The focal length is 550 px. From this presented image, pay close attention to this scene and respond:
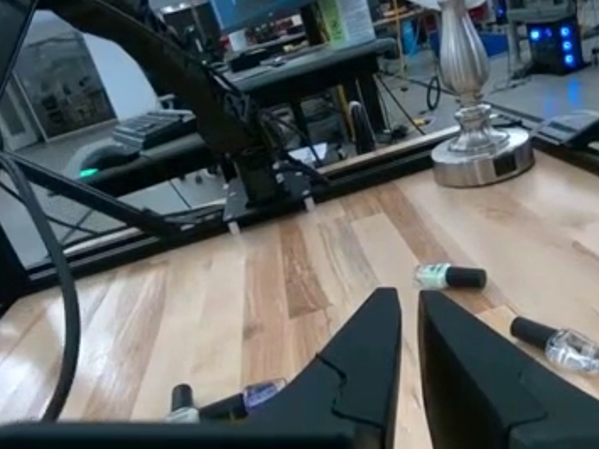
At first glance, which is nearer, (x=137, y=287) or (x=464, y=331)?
(x=464, y=331)

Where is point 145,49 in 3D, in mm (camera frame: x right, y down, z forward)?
(-154, -178, 568)

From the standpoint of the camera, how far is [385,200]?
2.288 ft

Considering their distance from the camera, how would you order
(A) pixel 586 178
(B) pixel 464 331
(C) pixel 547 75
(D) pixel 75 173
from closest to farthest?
(B) pixel 464 331 < (A) pixel 586 178 < (D) pixel 75 173 < (C) pixel 547 75

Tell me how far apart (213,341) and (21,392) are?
0.187 m

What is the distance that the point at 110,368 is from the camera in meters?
0.515

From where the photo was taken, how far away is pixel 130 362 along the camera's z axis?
1.693ft

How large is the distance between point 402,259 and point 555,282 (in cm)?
15.6

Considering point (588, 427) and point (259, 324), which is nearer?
point (588, 427)

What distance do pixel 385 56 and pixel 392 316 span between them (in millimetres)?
1278

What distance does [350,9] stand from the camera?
1207mm

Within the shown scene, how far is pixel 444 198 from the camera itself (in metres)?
0.643

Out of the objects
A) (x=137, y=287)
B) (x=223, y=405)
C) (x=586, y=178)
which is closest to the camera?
(x=223, y=405)

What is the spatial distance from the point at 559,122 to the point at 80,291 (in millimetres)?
657

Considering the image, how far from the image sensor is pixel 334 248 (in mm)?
608

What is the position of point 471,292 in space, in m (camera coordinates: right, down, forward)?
(0.144, 0.057, 0.441)

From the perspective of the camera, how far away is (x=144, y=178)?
1139 millimetres

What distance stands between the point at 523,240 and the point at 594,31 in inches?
217.54

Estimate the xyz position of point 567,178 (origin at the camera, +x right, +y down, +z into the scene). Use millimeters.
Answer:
(304, -52, 586)

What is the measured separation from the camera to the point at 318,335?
45.7 centimetres

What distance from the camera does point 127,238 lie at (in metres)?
0.814

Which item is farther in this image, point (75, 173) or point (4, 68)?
point (75, 173)

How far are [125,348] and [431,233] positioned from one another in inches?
12.79
